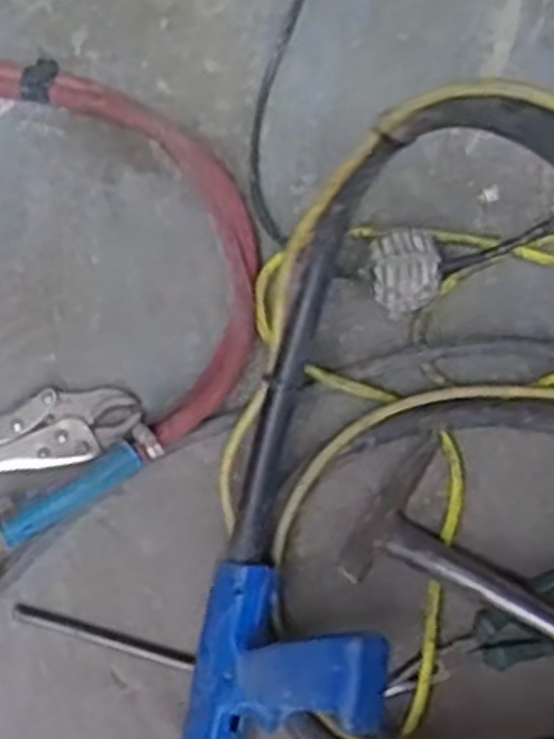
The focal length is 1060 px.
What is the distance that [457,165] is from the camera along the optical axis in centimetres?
84.7

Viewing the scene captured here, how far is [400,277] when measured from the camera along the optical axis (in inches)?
30.88

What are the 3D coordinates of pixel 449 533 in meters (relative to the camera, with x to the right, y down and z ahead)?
(0.126, 0.120, 0.767)

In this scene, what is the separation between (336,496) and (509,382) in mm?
162

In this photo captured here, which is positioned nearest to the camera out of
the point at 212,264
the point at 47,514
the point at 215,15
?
the point at 47,514

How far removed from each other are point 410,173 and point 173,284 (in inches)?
8.22

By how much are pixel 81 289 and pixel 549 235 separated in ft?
1.201

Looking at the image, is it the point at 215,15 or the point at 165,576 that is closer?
the point at 165,576

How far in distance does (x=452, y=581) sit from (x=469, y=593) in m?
0.014

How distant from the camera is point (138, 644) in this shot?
0.752 metres

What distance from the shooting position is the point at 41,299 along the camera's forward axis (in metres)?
0.834

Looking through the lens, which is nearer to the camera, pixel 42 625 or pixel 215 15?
pixel 42 625

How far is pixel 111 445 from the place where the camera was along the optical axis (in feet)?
2.460

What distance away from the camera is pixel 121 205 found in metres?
0.857

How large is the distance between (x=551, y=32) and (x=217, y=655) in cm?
57.4

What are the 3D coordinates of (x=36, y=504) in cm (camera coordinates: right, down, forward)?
(-16.4, 9.3, 72.8)

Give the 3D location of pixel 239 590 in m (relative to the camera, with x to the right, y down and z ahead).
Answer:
(-0.025, 0.148, 0.705)

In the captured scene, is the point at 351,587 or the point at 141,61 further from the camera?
the point at 141,61

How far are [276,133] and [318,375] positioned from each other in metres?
0.210

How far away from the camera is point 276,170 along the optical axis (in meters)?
0.858

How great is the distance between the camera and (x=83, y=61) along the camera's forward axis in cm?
89.7

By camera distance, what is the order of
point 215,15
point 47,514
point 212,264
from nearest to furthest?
1. point 47,514
2. point 212,264
3. point 215,15

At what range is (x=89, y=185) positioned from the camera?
86.5 centimetres
